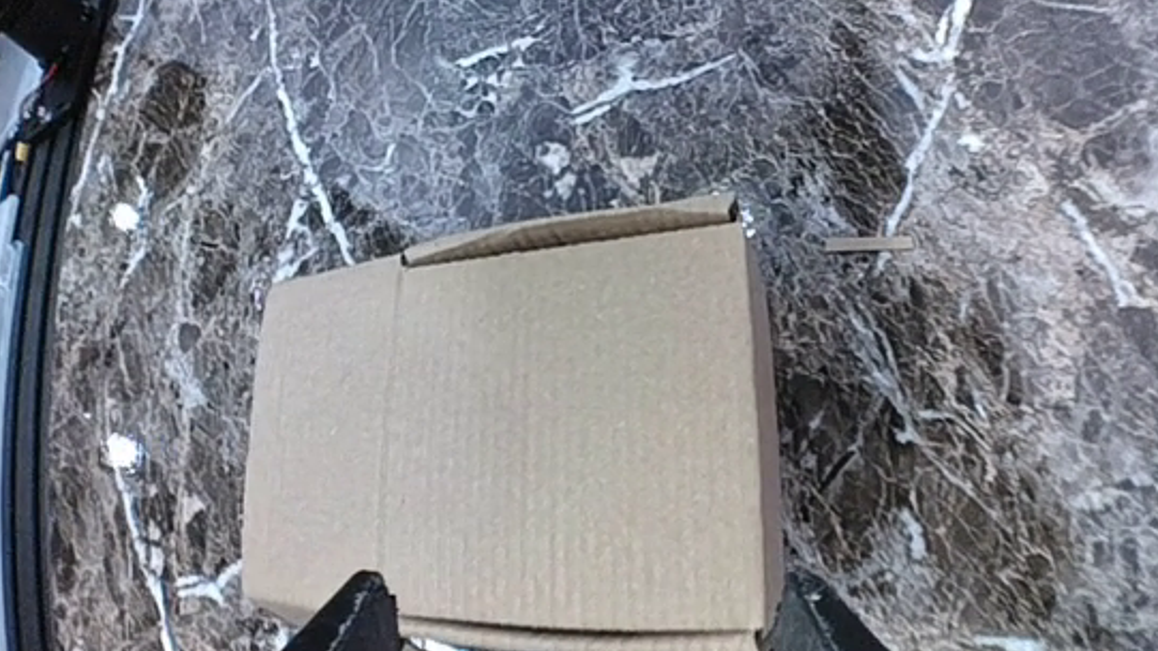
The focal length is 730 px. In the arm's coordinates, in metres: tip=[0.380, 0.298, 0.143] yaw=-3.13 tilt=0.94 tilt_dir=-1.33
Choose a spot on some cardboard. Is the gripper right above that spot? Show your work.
Cardboard: at (516, 420)
Where the gripper would land: (682, 595)
Gap right in the image ~ -0.042 m
Gap up in the image ~ 0.045 m
Image right, in the arm's axes = (cos(yaw), sin(yaw)) = (cos(-3.13), sin(-3.13)) = (-1.000, -0.012)
Image up, in the arm's axes = (-sin(yaw), cos(yaw)) = (0.012, -1.000)
Move = gap right * image right + gap up * image up = -0.042 * (-1.000, -0.012) + 0.045 * (0.012, -1.000) = (0.043, -0.044) m
Target = tip + move = (0.380, 0.298) + (0.043, -0.044) = (0.423, 0.254) m
Distance to move = sqrt(0.043**2 + (-0.044)**2) = 0.062 m
Lined up (within 0.02 m)? 0.062 >= 0.02, so no
